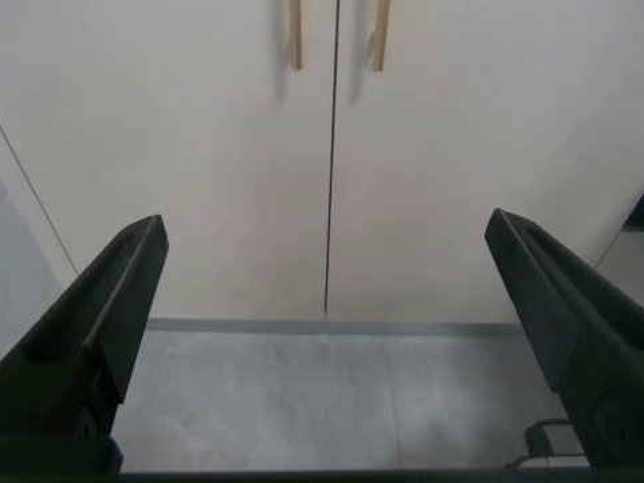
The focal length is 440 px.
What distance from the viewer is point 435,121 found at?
0.48 metres

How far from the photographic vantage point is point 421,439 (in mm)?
708

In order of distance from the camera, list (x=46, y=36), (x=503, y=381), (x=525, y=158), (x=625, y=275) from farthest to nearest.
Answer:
(x=503, y=381) → (x=625, y=275) → (x=525, y=158) → (x=46, y=36)

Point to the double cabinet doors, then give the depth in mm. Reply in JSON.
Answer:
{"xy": [332, 161], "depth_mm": 523}

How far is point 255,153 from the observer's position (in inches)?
20.11

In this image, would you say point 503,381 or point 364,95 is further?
point 503,381

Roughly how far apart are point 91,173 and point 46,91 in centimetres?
10.9

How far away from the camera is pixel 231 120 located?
480 mm

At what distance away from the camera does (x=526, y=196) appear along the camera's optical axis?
0.56 meters

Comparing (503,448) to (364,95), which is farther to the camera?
(503,448)

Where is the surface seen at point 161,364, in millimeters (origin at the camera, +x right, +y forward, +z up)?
(-298, 781, -227)

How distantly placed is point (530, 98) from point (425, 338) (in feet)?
1.65

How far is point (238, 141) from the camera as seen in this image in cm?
49.9

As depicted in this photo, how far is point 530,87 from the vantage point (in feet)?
1.50

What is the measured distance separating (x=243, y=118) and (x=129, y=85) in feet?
0.41

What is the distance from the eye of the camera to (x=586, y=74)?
447mm

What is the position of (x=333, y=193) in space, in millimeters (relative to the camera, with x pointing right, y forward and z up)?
(12, 553, 60)

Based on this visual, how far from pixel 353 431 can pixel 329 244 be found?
0.33m
